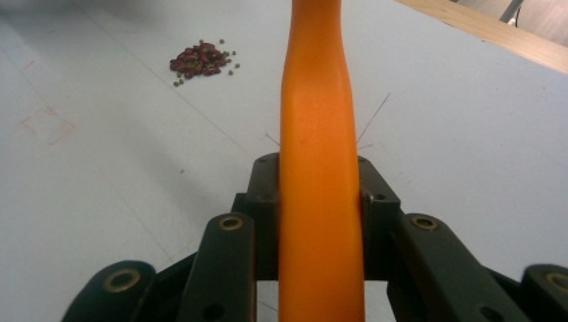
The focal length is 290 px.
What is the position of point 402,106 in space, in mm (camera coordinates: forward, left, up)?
(270, -111, 51)

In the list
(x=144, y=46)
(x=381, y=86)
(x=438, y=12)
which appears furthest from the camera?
(x=438, y=12)

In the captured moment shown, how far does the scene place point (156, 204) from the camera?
20.9 centimetres

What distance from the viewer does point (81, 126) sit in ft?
0.810

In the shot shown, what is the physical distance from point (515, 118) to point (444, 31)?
139mm

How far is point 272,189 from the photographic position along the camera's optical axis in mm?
84

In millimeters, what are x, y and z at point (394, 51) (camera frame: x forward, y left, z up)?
(316, -122, 120)

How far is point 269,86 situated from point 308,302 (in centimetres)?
23.4

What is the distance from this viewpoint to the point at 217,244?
0.065 m

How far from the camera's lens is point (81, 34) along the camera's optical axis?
0.318 meters

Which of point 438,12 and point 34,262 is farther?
point 438,12

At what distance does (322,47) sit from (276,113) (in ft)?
0.535

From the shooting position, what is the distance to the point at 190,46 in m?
0.311

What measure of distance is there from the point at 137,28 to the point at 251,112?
18.3 centimetres

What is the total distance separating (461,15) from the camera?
39.6 cm

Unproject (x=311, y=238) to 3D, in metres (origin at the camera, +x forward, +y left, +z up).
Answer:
(0.078, -0.008, -0.020)

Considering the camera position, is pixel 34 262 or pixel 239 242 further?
pixel 34 262

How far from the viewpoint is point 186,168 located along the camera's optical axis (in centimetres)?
22.7

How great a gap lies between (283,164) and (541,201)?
0.238 meters

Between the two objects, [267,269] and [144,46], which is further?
[144,46]

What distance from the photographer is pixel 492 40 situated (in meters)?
0.366

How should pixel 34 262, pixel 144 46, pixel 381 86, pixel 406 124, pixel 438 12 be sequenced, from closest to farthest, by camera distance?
pixel 34 262
pixel 406 124
pixel 381 86
pixel 144 46
pixel 438 12

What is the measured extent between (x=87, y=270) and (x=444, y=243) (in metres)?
0.205
